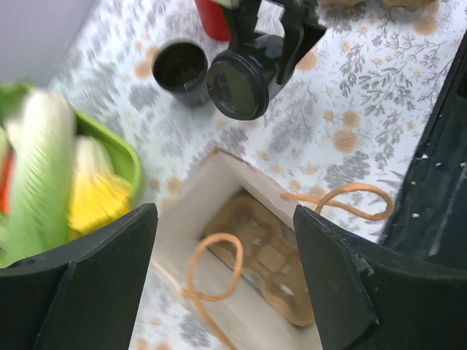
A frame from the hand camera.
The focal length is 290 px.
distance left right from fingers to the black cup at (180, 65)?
8.4cm to the left
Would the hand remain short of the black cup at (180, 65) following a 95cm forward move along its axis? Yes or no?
No
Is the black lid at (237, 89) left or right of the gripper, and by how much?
1.1cm to the right
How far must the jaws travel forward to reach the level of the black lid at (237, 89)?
20.8cm
